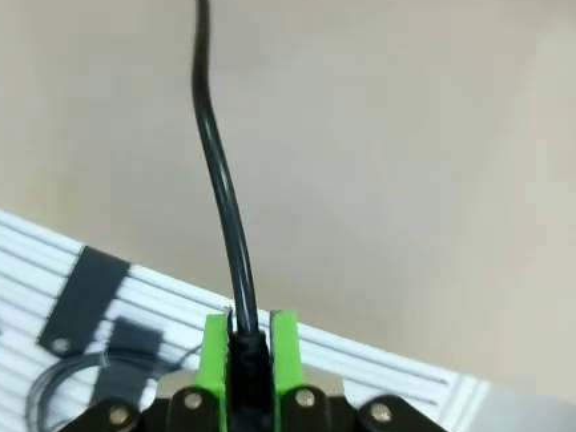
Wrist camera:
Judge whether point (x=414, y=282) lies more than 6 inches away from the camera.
Yep

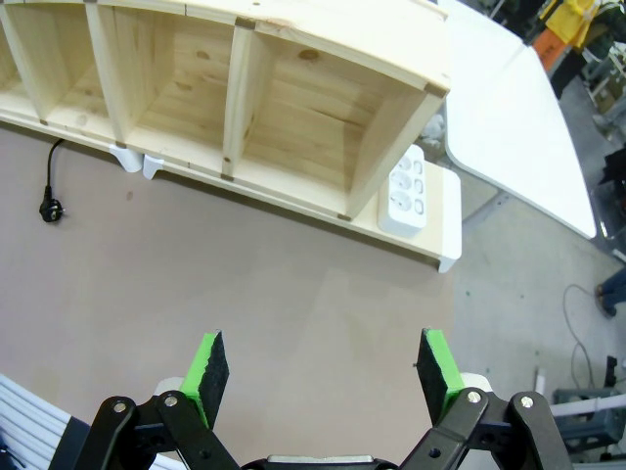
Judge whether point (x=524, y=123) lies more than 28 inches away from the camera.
Yep

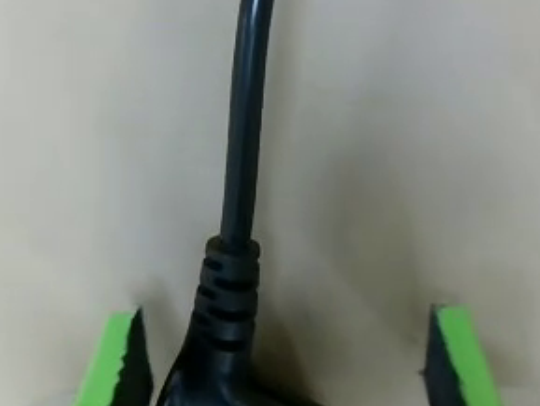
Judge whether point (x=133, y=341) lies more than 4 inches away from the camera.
Yep

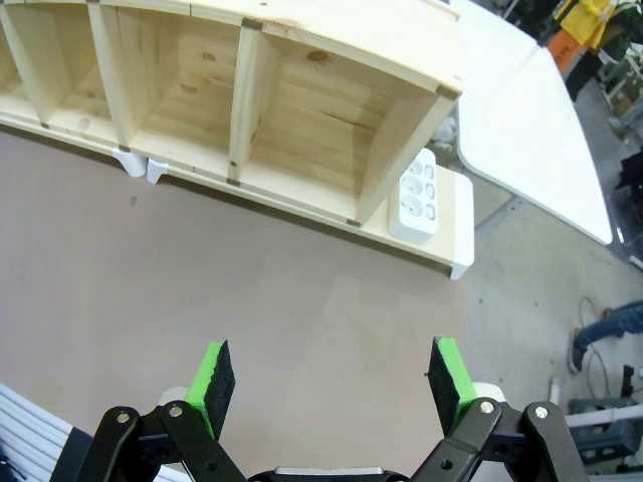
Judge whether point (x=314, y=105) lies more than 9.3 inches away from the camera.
Yep

